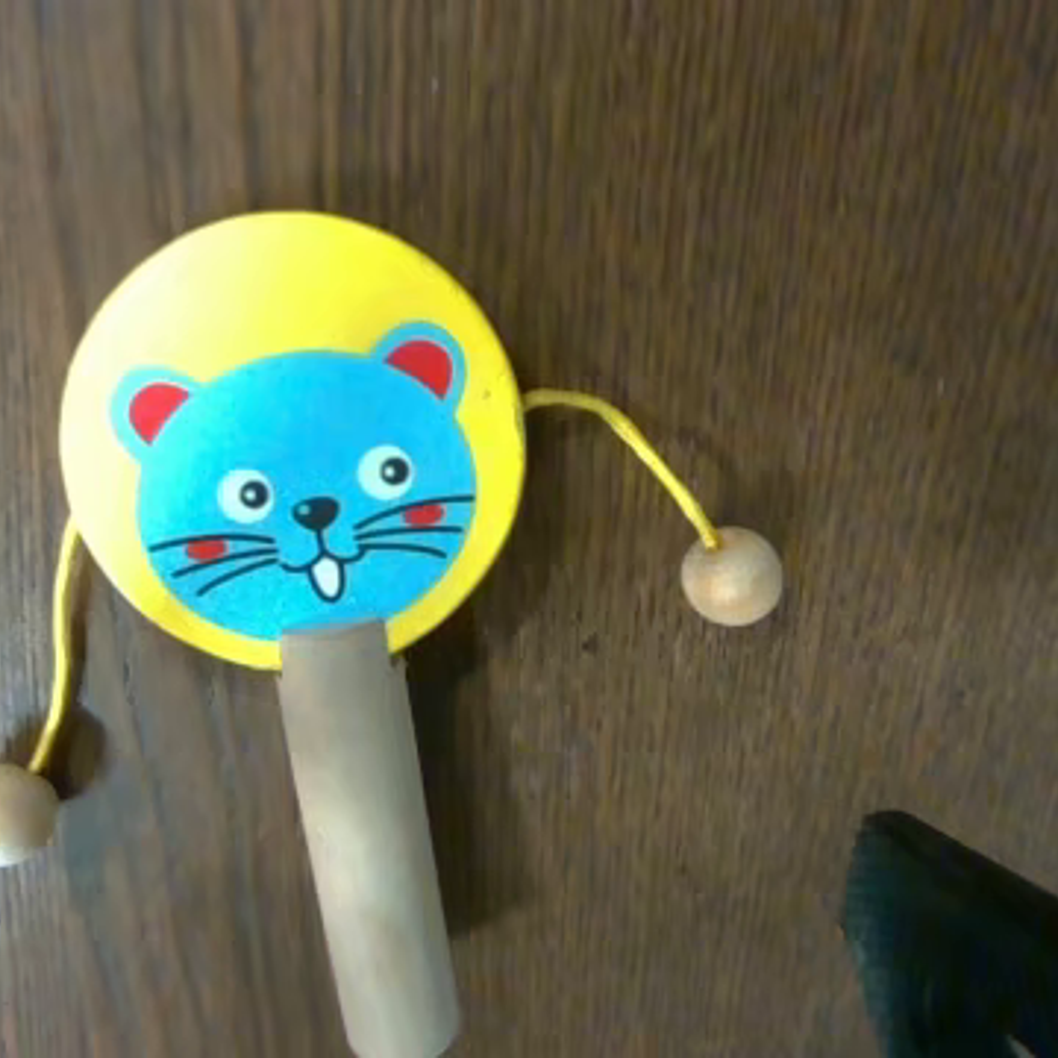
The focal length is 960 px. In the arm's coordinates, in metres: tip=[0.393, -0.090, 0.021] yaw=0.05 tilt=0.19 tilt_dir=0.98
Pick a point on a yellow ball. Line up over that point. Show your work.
Yellow ball: pixel (733, 574)
Spot straight below the gripper: (403, 777)
Error right in the picture ≈ 0.040 m
Error up in the picture ≈ 0.022 m
Picture right, in the arm's axes = (cos(yaw), sin(yaw)) = (cos(0.05), sin(0.05)) = (0.999, 0.050)
Picture up, in the arm's axes = (-sin(yaw), cos(yaw)) = (-0.050, 0.999)
Move = error right × picture right + error up × picture up = 0.040 × (0.999, 0.050) + 0.022 × (-0.050, 0.999) = (0.039, 0.024) m
New position = tip + move = (0.393, -0.090) + (0.039, 0.024) = (0.432, -0.066) m
Length of the move = √(0.039² + 0.024²) = 0.046 m
Lined up before moving (within 0.02 m)? 0.046 ≥ 0.02, so no
